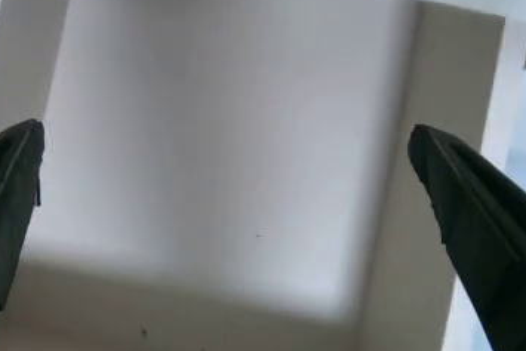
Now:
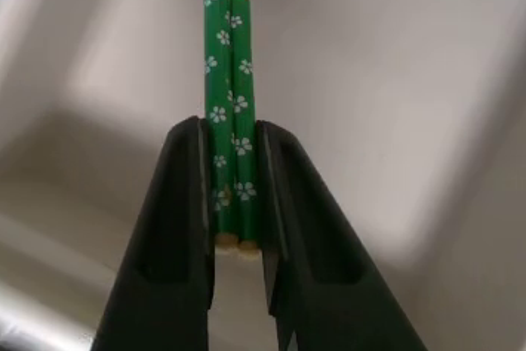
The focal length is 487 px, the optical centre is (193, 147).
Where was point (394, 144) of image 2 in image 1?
[311, 221]
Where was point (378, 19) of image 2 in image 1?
[267, 121]
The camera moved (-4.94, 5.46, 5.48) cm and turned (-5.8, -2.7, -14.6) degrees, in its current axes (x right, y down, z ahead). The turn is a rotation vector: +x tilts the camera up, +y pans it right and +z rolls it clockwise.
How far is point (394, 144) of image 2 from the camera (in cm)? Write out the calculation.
Same point in image 1: (311, 221)
Lens distortion: small
Corrected for the turn = (311, 221) rotated by (5.8, 2.7, 14.6) degrees = (317, 202)
Shift in x = 317 - 394 = -77 px
Pixels from centre = 317 - 193 = 124 px
Depth = (focal length · move right - pixels from centre · move ahead) / shift = (487 · (-4.94) - 124 · 5.48) / (-77) = (-2405.78 - 679.52) / (-77) = -3085.3 / (-77) = 40.1 cm
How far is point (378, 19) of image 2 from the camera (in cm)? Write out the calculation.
Same point in image 1: (267, 121)
Lens distortion: small
Corrected for the turn = (267, 121) rotated by (5.8, 2.7, 14.6) degrees = (302, 94)
Shift in x = 302 - 378 = -76 px
Pixels from centre = 302 - 193 = 109 px
Depth = (focal length · move right - pixels from centre · move ahead) / shift = (487 · (-4.94) - 109 · 5.48) / (-76) = (-2405.78 - 597.32) / (-76) = -3003.1 / (-76) = 39.5 cm
